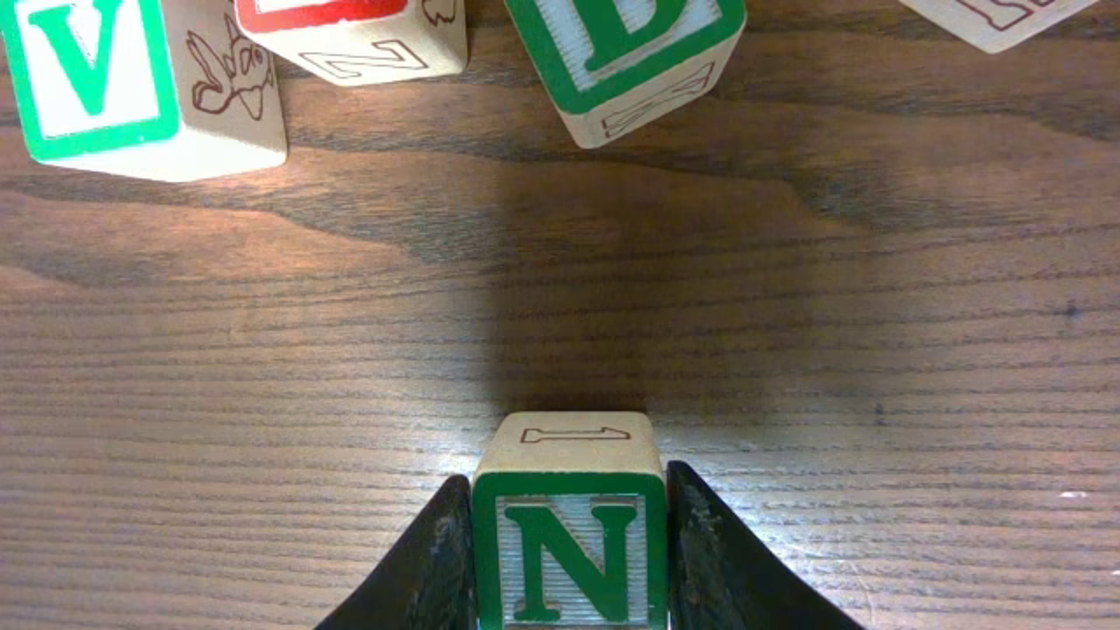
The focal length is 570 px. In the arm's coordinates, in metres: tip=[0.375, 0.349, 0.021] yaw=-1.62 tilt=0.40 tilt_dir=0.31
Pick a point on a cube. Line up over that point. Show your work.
Cube: pixel (569, 480)
Where the gripper would land: (552, 520)
Offset right in the image ≈ 0.004 m
Offset up in the image ≈ 0.010 m
Image right, in the arm's axes = (cos(yaw), sin(yaw)) = (cos(-1.62), sin(-1.62)) = (-0.049, -0.999)
Image up, in the arm's axes = (-sin(yaw), cos(yaw)) = (0.999, -0.049)
Move = offset right * image right + offset up * image up = 0.004 * (-0.049, -0.999) + 0.010 * (0.999, -0.049) = (0.010, -0.004) m
Goal = tip + move = (0.375, 0.349) + (0.010, -0.004) = (0.385, 0.345) m
Distance to move = sqrt(0.010^2 + (-0.004)^2) = 0.011 m
Lined up before the move (within 0.02 m)? 0.011 < 0.02, so yes
